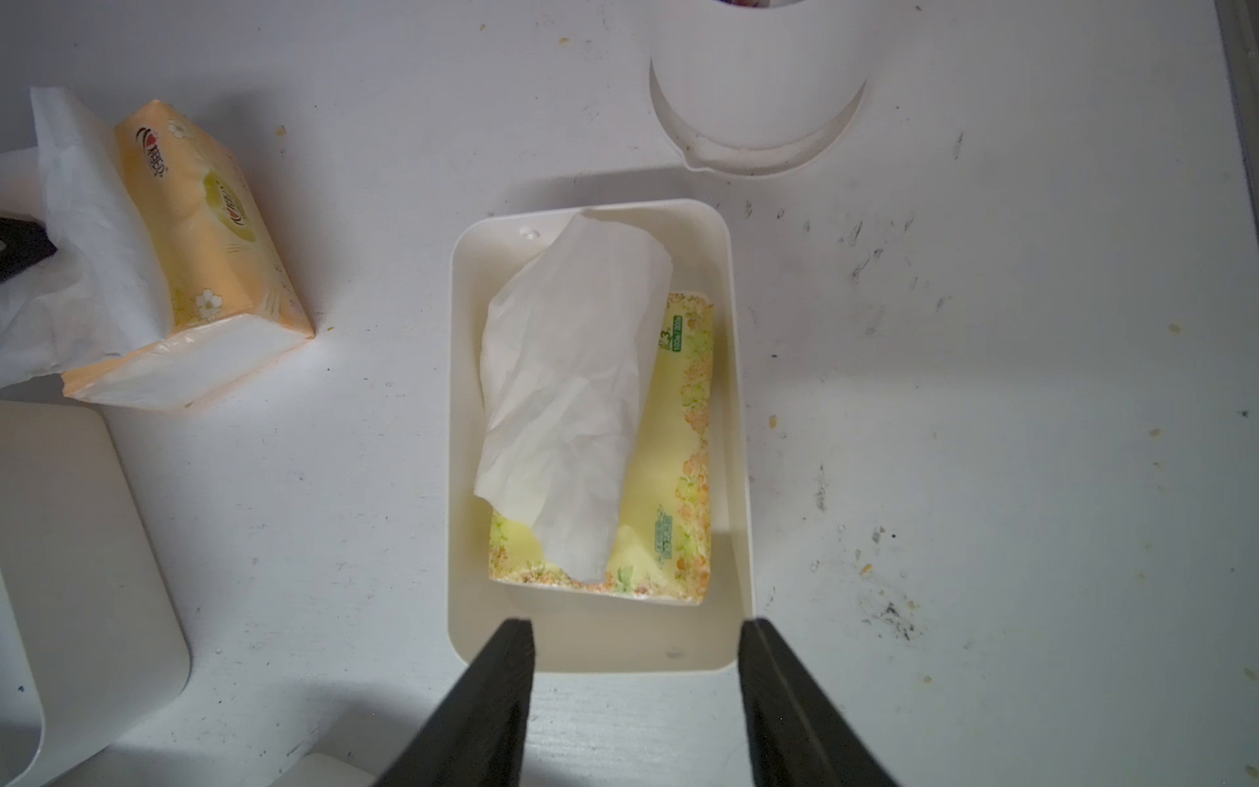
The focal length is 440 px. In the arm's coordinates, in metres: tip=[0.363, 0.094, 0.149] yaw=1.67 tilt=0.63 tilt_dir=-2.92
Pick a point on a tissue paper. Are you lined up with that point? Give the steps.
Tissue paper: pixel (570, 340)
Going straight down, the gripper lands at: (650, 559)
Offset right in the image ≈ -0.031 m
Offset up in the image ≈ 0.080 m
Image right, in the arm's axes = (cos(yaw), sin(yaw)) = (cos(1.67), sin(1.67)) = (-0.099, 0.995)
Image up, in the arm's axes = (-sin(yaw), cos(yaw)) = (-0.995, -0.099)
Move = offset right * image right + offset up * image up = -0.031 * (-0.099, 0.995) + 0.080 * (-0.995, -0.099) = (-0.077, -0.039) m
New position = tip + move = (0.363, 0.094) + (-0.077, -0.039) = (0.286, 0.055) m
Length of the move = sqrt((-0.077)^2 + (-0.039)^2) = 0.086 m
Lined up (within 0.02 m)? 0.086 >= 0.02, so no
